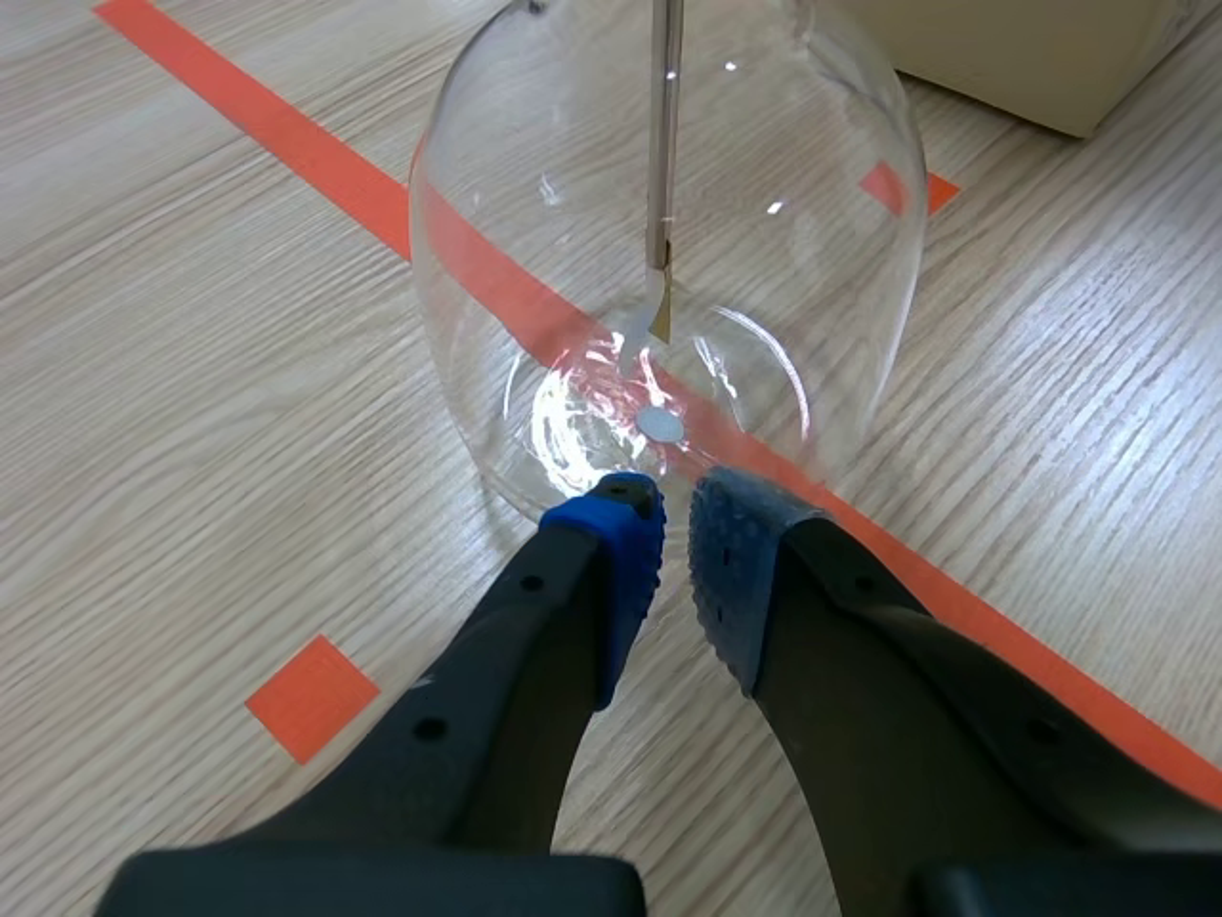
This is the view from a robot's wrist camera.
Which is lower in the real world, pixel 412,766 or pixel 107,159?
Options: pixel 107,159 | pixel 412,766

pixel 107,159

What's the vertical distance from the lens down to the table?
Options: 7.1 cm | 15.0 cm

15.0 cm

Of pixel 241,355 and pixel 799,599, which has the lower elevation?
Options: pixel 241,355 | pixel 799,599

pixel 241,355

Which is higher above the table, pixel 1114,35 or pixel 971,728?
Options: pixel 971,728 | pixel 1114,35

pixel 971,728

